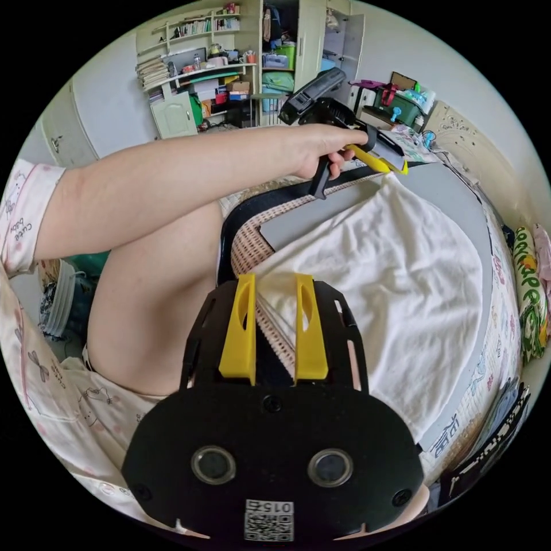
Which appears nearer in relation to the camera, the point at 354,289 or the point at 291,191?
the point at 354,289

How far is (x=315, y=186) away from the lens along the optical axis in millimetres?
265

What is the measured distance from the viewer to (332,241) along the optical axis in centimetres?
23.8

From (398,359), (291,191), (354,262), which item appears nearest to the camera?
(398,359)

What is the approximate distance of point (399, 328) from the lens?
171 millimetres

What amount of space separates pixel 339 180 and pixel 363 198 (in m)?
0.085

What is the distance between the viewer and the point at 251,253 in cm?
25.6

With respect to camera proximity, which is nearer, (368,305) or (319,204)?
(368,305)

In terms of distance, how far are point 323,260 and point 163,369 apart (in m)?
0.301

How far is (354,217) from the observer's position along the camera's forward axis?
261 millimetres

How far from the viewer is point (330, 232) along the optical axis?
0.245 metres

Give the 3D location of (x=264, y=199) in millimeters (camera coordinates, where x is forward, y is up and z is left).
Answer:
(295, 164, 21)

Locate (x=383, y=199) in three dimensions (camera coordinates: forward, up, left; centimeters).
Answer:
(27.7, 17.9, -23.2)

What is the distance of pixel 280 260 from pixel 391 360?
197 millimetres

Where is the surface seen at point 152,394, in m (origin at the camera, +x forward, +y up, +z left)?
(0.193, -0.193, 0.215)

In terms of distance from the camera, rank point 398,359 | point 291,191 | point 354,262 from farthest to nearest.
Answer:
point 291,191
point 354,262
point 398,359

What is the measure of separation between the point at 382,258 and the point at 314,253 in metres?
0.111

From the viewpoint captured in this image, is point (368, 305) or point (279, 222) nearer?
point (368, 305)

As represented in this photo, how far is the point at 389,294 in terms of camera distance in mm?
191

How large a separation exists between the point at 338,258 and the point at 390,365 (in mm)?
163

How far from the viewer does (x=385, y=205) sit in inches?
10.63

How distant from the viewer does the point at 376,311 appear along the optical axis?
0.604 ft

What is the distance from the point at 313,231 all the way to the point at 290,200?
0.350 feet
